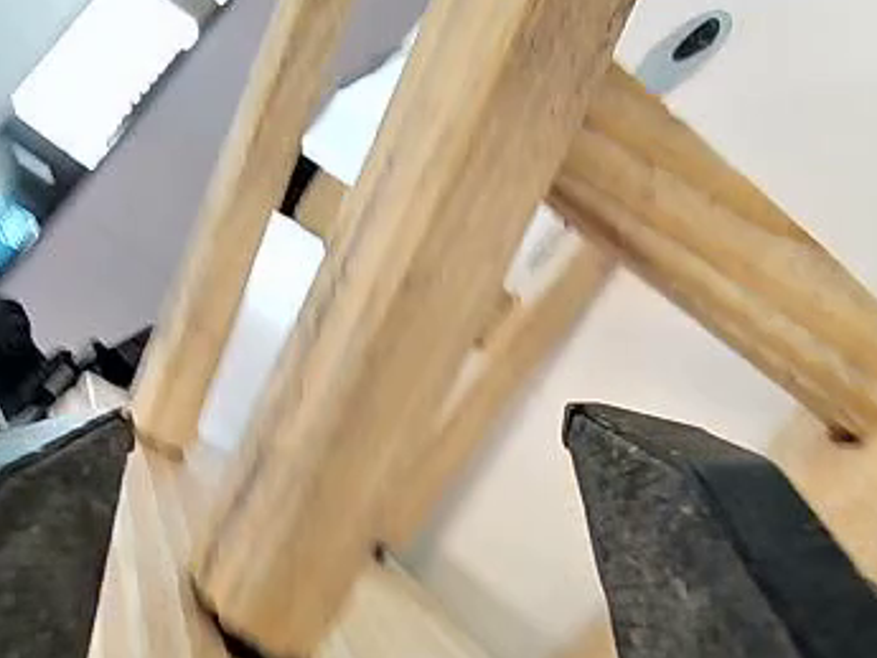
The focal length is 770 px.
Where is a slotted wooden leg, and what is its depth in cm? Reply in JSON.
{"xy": [504, 118], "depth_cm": 10.9}
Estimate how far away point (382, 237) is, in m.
0.11
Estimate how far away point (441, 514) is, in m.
0.31
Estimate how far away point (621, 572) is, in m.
0.09
